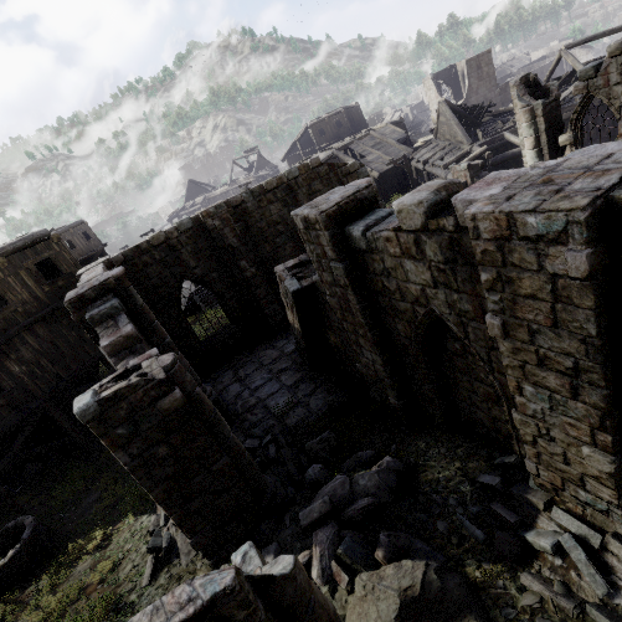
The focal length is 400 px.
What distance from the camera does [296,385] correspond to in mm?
13810

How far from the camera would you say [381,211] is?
7279 millimetres

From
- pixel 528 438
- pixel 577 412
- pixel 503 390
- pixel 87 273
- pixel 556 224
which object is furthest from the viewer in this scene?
pixel 87 273

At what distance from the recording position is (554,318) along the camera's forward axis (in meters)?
4.02

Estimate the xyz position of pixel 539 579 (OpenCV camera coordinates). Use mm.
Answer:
(3060, 3575, 5213)

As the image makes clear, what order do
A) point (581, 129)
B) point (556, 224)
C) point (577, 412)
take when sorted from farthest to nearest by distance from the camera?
point (581, 129), point (577, 412), point (556, 224)

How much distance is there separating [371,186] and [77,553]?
1205 cm

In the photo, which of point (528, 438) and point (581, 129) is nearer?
point (528, 438)

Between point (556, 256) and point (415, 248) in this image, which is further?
point (415, 248)

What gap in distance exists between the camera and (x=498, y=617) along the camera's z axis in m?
5.06

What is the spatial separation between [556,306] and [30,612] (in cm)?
1270

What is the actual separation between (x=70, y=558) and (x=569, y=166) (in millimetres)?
13828

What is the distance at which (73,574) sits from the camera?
1033cm

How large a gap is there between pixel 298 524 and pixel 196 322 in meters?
24.2

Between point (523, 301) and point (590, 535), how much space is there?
3.37 meters

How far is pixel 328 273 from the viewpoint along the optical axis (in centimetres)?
836

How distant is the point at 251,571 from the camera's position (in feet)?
12.0

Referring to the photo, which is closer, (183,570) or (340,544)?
(340,544)

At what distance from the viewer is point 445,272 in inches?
223

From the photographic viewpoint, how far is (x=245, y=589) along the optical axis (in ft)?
8.43

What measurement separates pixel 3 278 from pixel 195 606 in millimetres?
18788

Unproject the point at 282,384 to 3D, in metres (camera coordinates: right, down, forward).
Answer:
(-0.99, 2.59, 14.24)

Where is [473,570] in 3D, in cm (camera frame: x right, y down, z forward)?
(239, 379, 575)
